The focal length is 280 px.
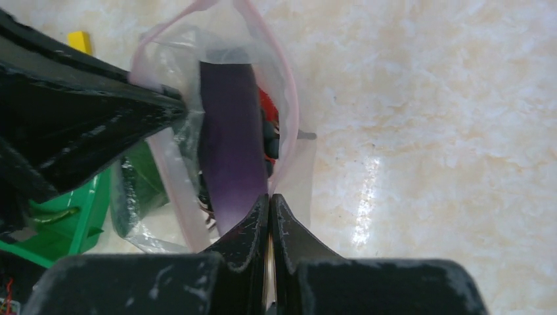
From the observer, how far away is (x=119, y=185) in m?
0.183

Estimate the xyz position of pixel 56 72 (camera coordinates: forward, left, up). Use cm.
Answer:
(10.8, 8.5, 3.3)

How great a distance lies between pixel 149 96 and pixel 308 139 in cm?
27.3

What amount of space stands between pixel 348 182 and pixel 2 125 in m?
0.354

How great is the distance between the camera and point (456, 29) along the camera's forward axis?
372mm

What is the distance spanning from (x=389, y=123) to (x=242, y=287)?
381 mm

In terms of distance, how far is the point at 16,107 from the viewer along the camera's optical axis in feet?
0.344

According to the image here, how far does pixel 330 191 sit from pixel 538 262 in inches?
11.39

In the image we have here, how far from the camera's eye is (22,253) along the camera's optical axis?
1.260ft

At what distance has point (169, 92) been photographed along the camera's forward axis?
16.0cm

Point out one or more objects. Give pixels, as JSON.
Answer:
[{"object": "zipper", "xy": [290, 105]}]

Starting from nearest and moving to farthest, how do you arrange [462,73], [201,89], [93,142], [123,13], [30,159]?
[30,159] < [93,142] < [201,89] < [462,73] < [123,13]

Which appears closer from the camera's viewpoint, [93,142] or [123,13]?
[93,142]

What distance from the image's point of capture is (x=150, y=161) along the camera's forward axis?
0.602ft

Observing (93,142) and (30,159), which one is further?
(93,142)

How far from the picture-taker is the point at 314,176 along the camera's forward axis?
398 mm

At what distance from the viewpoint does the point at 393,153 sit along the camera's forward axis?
0.386 metres

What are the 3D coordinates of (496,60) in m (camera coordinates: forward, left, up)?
(0.369, -0.286, 0.130)
